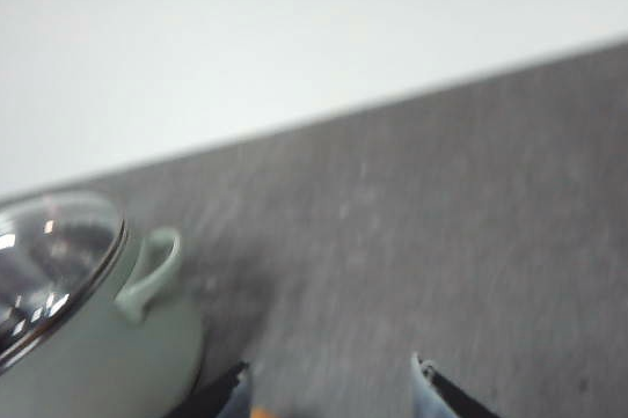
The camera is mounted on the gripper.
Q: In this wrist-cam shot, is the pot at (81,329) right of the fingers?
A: No
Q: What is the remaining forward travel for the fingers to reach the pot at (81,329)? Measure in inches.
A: 6.6 in
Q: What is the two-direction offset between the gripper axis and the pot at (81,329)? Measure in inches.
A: Left: 6.1 in, then down: 2.9 in
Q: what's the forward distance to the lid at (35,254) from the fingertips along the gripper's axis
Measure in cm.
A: 29.7 cm
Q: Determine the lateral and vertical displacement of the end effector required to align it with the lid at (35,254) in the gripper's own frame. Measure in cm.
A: Left: 25.1 cm, then down: 7.1 cm
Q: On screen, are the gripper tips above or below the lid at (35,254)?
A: Below
